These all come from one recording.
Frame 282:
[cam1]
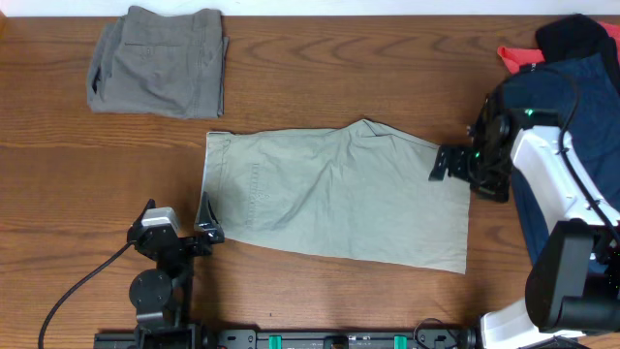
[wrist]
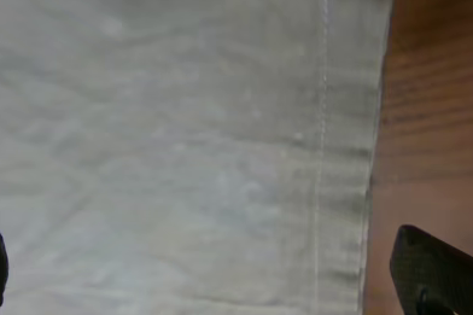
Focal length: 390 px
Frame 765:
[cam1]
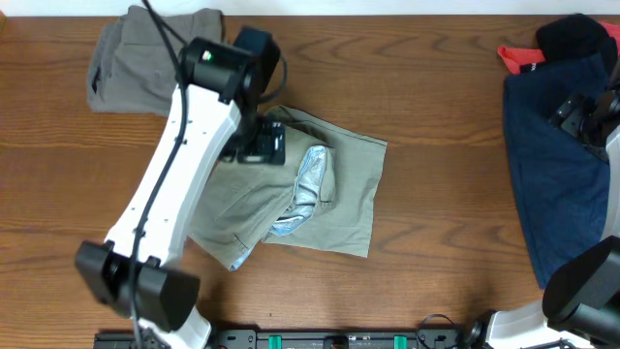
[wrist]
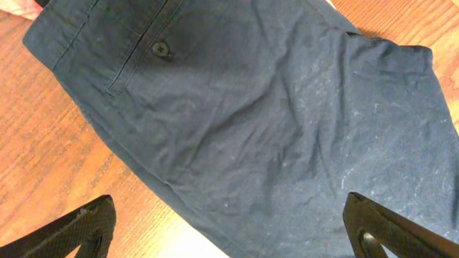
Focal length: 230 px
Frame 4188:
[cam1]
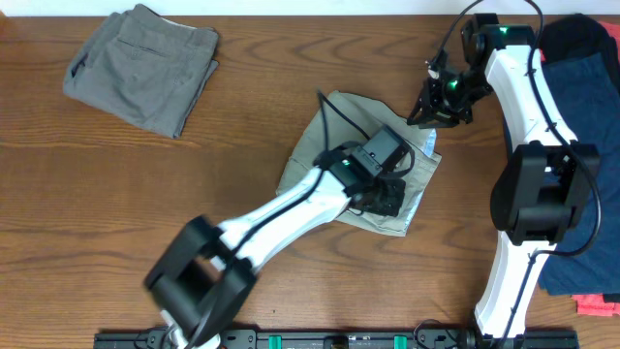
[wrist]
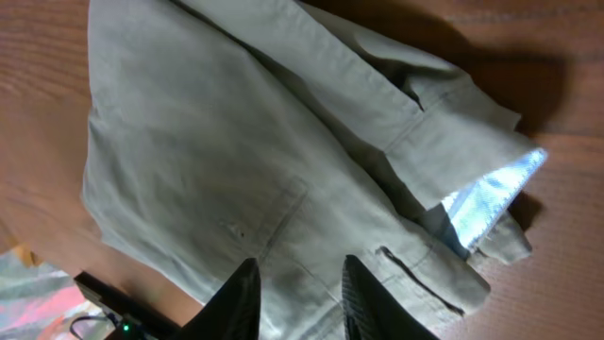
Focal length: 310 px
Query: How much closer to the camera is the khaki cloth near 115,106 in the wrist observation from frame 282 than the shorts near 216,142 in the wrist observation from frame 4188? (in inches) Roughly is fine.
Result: 2
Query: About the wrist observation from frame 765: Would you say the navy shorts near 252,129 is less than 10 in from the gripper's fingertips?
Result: Yes
